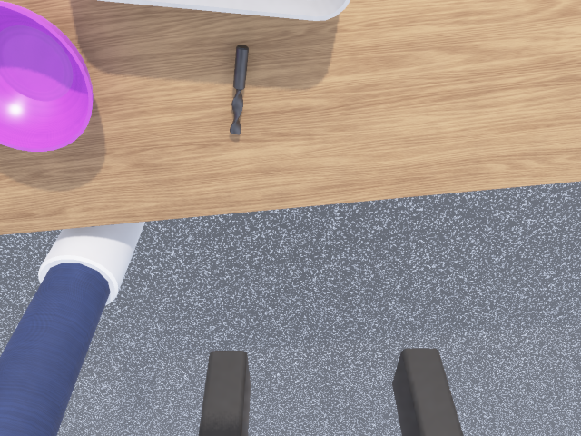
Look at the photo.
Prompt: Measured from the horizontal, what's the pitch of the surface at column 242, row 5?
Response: 89 deg

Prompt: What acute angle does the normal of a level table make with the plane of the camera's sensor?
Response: 51 deg

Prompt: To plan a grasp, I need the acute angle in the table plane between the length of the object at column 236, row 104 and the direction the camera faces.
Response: 9 deg

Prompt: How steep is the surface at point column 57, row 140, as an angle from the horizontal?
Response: 72 deg

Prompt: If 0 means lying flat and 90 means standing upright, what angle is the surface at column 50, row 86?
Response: 1 deg

